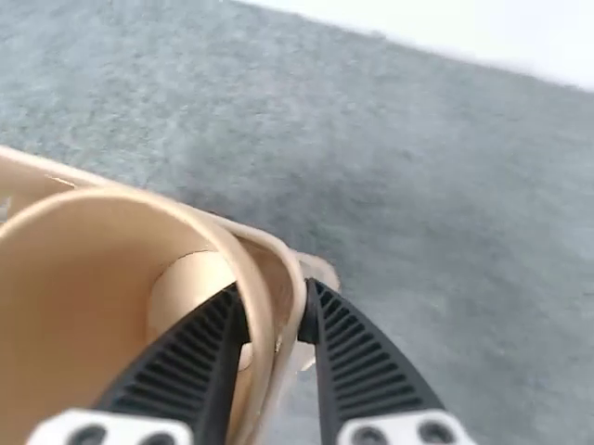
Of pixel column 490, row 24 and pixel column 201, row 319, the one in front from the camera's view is pixel column 201, row 319.
